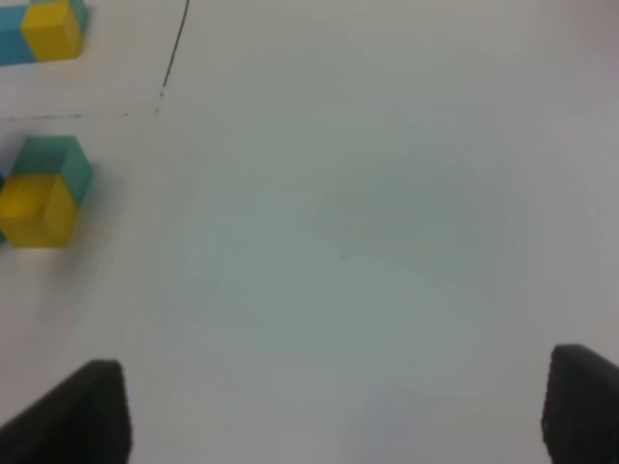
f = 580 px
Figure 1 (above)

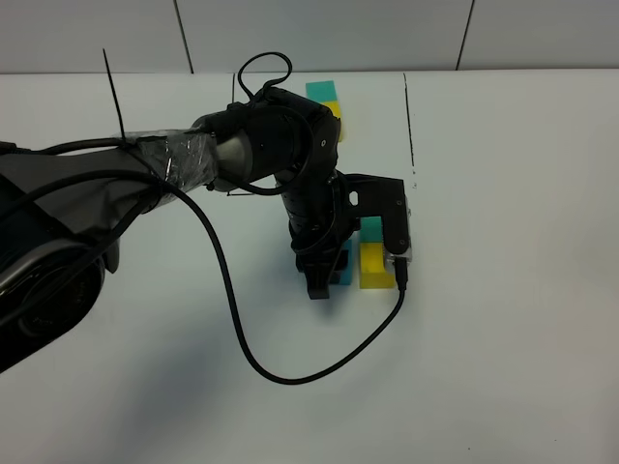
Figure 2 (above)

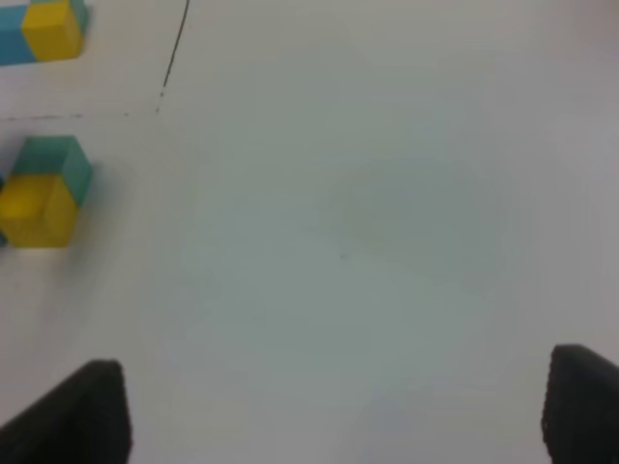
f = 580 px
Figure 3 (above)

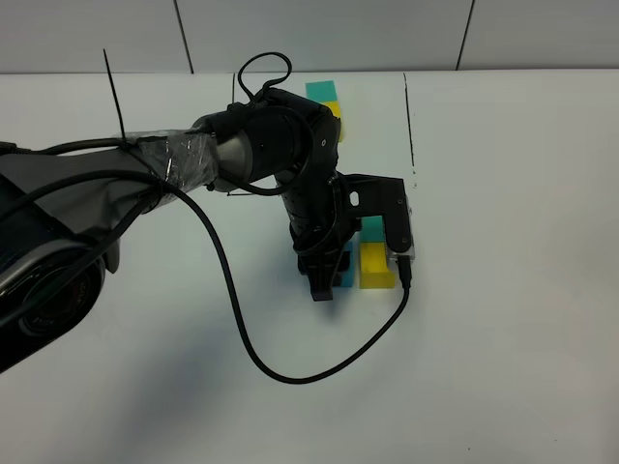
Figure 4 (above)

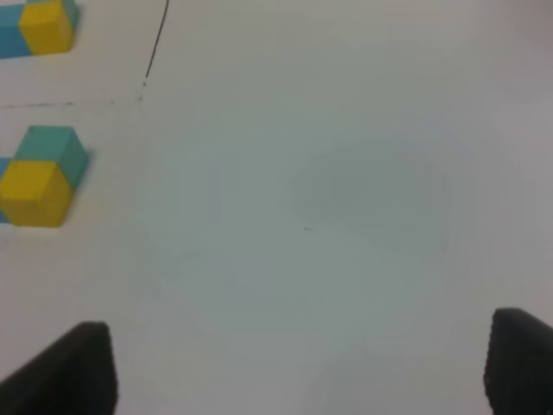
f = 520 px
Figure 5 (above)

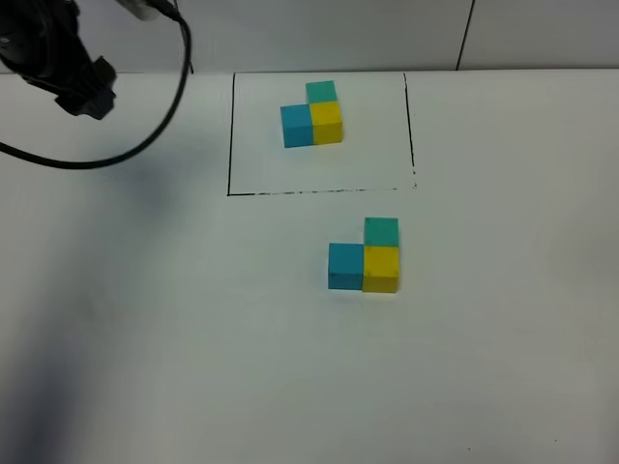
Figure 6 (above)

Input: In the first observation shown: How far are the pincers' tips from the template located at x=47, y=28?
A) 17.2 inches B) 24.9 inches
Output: A
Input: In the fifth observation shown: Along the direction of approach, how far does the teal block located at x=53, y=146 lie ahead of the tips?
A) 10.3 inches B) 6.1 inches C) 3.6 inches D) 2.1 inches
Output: A
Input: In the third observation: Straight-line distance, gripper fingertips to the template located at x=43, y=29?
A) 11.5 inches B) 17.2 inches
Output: B
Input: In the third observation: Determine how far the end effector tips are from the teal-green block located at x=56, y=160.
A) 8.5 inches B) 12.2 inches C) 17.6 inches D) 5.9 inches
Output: B
